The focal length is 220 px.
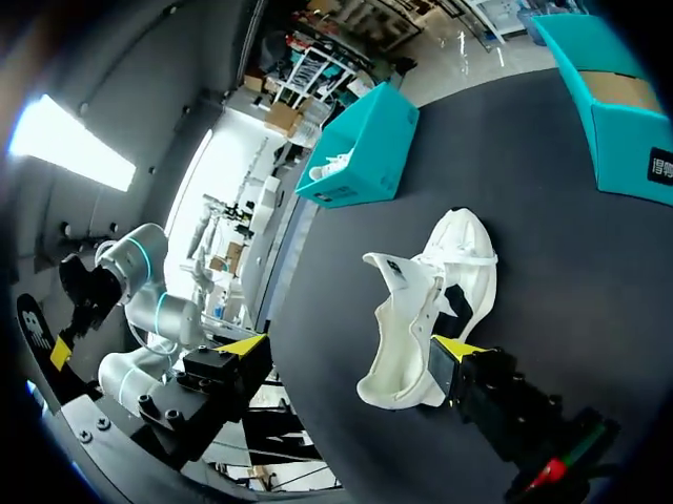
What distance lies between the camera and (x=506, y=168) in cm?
26.9

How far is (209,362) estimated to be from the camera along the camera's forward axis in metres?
0.064

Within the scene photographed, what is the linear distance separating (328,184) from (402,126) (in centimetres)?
24.4

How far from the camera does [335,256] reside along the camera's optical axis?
2.090 feet

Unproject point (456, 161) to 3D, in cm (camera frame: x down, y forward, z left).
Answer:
(-18.9, 36.2, -20.4)

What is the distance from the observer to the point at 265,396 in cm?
281.4

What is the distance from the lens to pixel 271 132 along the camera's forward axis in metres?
3.995

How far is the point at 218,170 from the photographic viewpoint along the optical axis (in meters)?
3.693

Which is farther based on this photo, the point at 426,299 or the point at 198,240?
the point at 198,240

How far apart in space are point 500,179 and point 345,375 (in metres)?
0.482

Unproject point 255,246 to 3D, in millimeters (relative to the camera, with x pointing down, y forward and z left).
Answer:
(-133, 2208, 1028)

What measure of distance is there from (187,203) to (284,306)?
4244mm

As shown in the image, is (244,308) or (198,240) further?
(244,308)

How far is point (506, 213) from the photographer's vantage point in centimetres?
25.9

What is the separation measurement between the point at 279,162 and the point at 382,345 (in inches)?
163.43

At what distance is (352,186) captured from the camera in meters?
0.506

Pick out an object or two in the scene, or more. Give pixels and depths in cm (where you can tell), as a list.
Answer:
- teal box (363, 152): 42.9 cm
- shoe (431, 298): 22.7 cm
- shoebox wall (621, 117)
